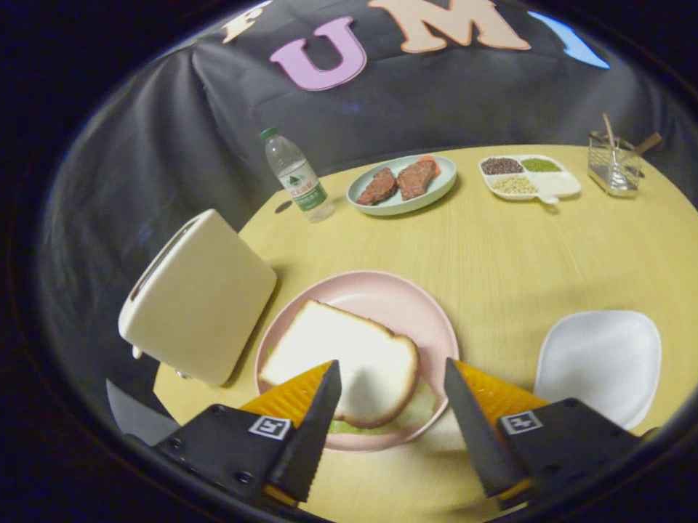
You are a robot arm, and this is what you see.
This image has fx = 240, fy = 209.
depth to the surface at column 555, row 314: 15.5 cm
the pink plate at column 367, row 287 vs the surface at column 457, row 368 nearer: the surface at column 457, row 368
the toaster at column 196, row 298 depth estimate: 24.3 cm
distance between the pink plate at column 367, row 287 and the toaster at column 196, row 298: 20.9 cm
the surface at column 544, row 269 depth: 19.3 cm
